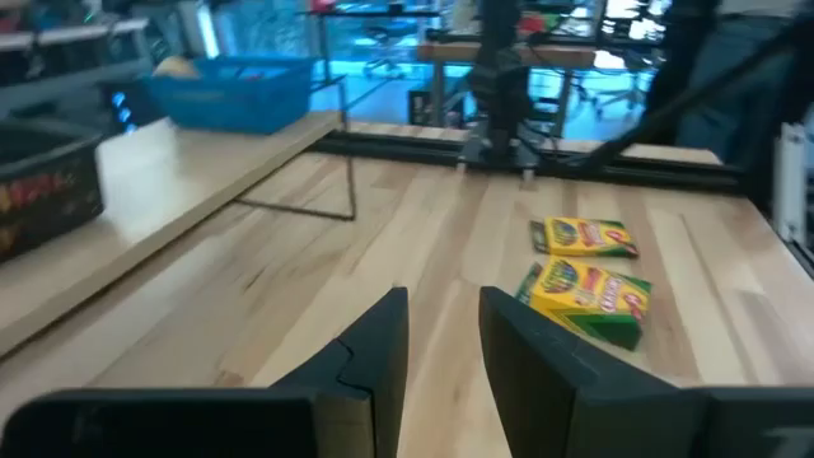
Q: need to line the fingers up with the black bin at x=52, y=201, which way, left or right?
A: left
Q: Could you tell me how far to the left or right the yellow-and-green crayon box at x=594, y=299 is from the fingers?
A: right 157 mm
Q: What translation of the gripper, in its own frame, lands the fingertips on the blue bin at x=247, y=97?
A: left 176 mm / up 43 mm / forward 342 mm
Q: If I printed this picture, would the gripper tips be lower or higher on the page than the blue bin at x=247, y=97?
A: lower
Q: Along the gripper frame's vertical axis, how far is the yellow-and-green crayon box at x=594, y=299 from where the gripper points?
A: down 129 mm
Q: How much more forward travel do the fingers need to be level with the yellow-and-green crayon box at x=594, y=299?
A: 234 mm
